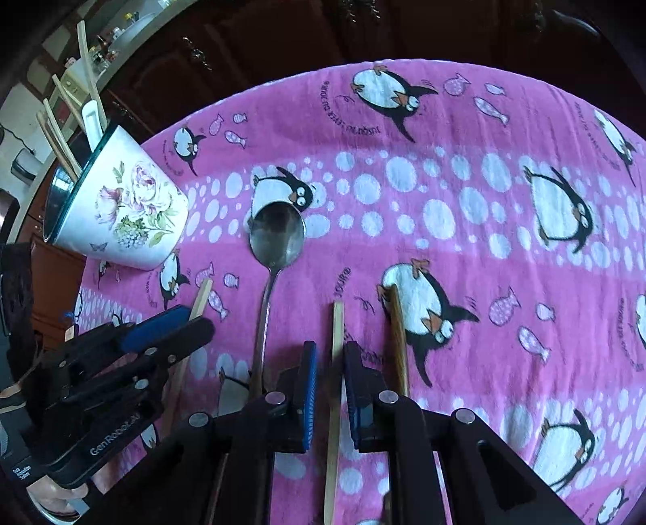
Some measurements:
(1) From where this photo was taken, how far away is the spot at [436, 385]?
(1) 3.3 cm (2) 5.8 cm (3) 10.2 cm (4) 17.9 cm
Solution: (3)
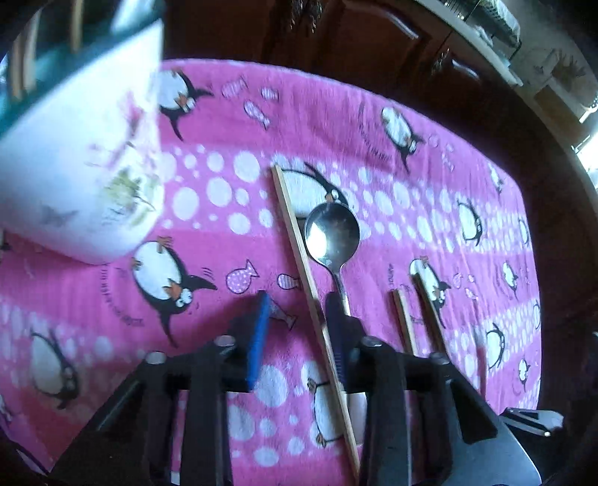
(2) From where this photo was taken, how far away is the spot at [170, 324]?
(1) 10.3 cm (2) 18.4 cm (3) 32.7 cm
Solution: (1)
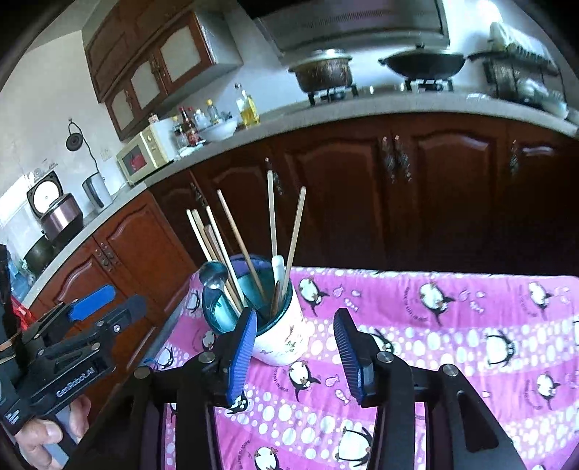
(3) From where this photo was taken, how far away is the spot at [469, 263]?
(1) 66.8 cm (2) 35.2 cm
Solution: (1)
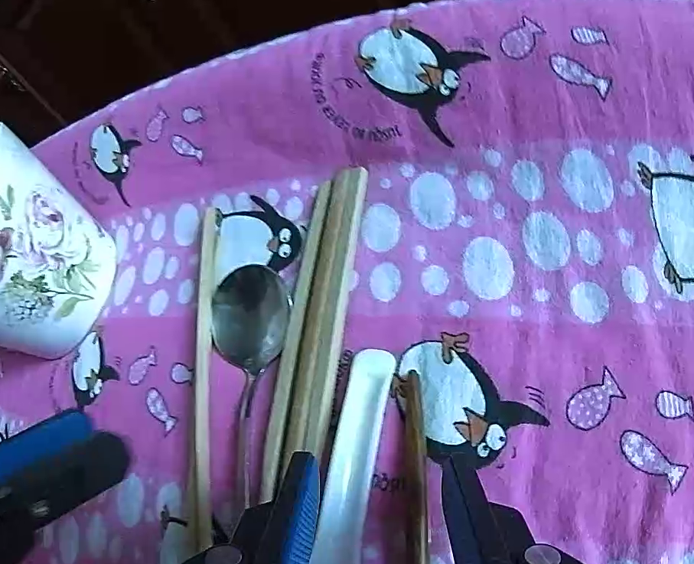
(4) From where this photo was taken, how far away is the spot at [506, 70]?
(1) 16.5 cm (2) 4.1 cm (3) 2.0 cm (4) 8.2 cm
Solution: (1)
